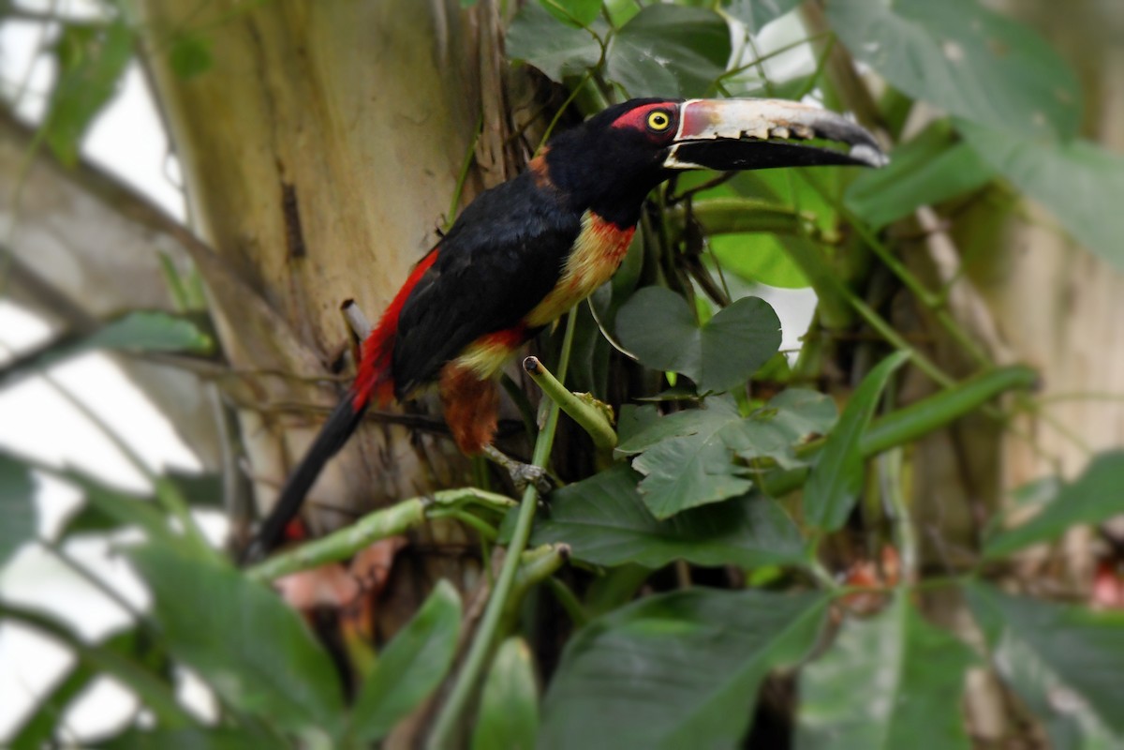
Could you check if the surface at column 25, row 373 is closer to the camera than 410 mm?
No
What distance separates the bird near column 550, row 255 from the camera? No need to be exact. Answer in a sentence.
Relative to the camera, the bird near column 550, row 255 sits at a depth of 705 mm.
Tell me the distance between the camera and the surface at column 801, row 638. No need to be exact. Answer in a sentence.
The z-distance from the camera to the surface at column 801, row 638 is 691 mm.
